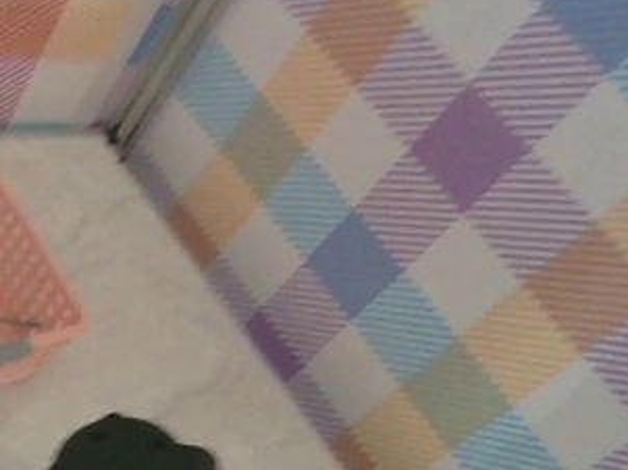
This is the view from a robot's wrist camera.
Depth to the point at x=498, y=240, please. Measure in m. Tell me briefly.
The point at x=498, y=240 appears at a camera distance of 0.808 m.

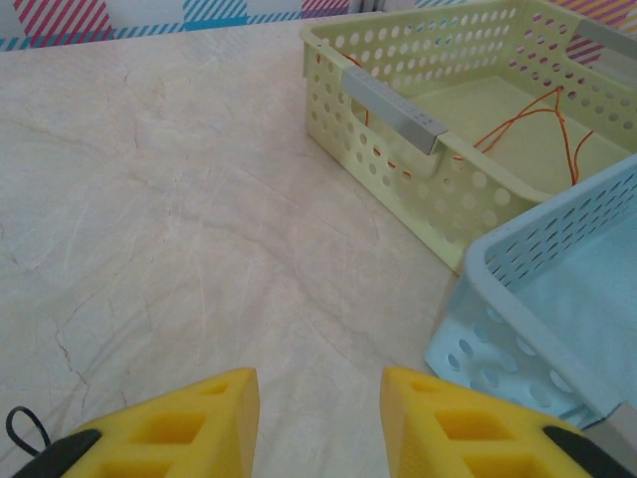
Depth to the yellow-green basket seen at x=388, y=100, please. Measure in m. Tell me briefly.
The yellow-green basket seen at x=388, y=100 appears at a camera distance of 0.217 m.

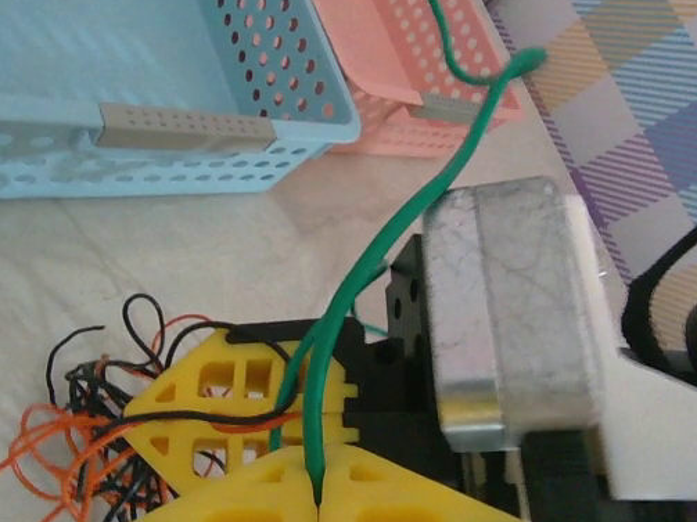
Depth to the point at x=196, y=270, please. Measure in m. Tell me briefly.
The point at x=196, y=270 appears at a camera distance of 0.287 m.

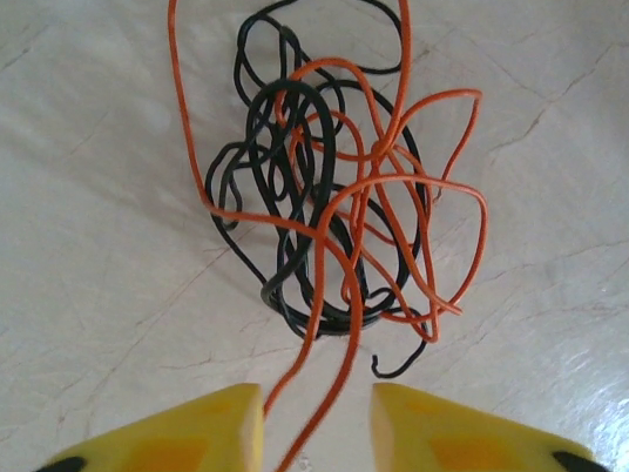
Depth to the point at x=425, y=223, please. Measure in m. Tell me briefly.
The point at x=425, y=223 appears at a camera distance of 0.157 m.

